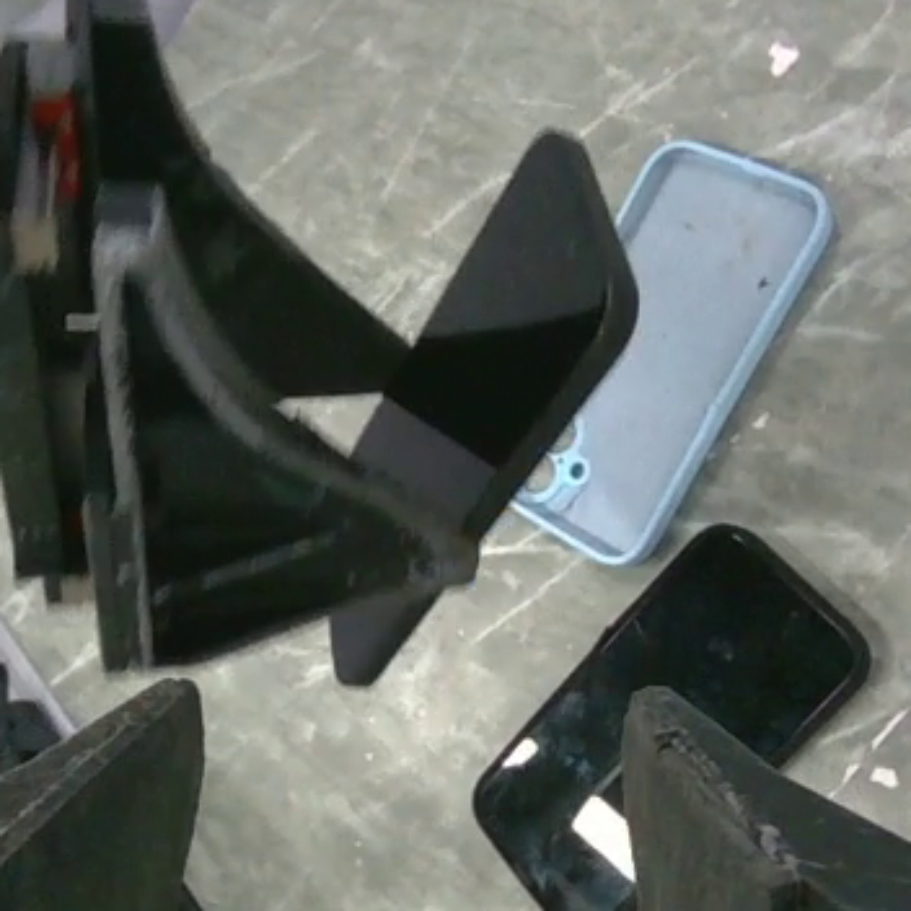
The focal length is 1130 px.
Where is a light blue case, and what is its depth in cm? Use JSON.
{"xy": [720, 218], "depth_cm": 41.4}
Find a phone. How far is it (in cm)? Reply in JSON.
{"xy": [728, 635], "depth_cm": 38.7}
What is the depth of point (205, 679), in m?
0.54
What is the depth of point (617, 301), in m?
0.22
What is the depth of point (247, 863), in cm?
50.8
